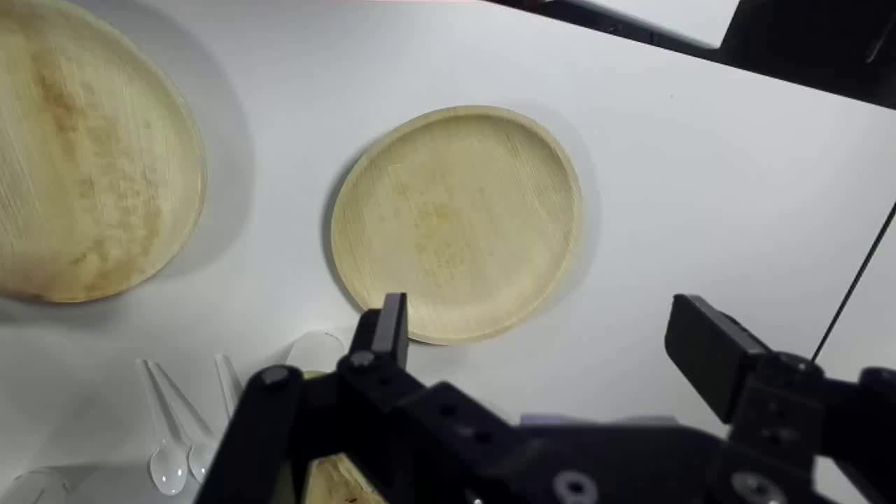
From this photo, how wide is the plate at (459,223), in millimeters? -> That'd be about 257 mm.
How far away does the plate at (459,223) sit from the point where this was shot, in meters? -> Its depth is about 0.488 m.
